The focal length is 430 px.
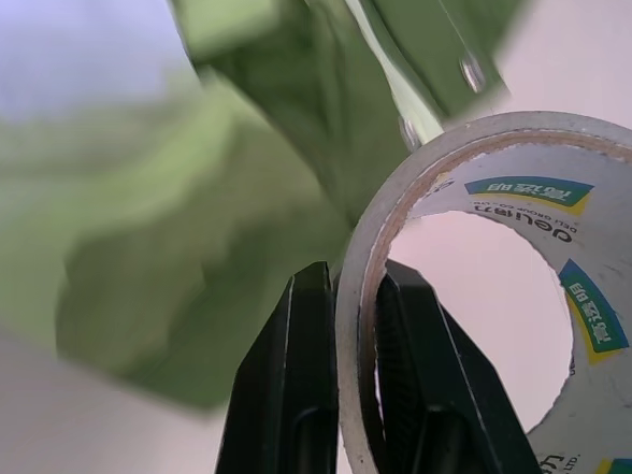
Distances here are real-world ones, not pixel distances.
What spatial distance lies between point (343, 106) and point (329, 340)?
16.9cm

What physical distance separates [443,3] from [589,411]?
0.768ft

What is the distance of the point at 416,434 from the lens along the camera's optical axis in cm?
6.0

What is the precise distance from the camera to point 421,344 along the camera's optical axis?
0.06m

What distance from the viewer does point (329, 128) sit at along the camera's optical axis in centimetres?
20.6

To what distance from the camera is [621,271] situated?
0.335 ft

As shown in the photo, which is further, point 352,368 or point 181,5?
point 181,5

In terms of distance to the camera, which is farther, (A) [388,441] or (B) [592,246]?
(B) [592,246]

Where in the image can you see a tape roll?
(488, 290)

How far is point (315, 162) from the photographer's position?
0.20 meters

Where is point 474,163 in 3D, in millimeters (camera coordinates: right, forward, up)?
(31, 83, 15)

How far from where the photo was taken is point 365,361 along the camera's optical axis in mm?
74

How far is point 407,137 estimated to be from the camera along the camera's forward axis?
0.23 metres

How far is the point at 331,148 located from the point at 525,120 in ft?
0.43

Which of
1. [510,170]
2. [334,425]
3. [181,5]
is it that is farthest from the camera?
[181,5]

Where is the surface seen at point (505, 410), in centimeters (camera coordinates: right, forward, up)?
(2.7, 5.9, -2.5)

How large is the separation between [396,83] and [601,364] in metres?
0.17

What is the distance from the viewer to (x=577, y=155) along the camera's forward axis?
0.272ft
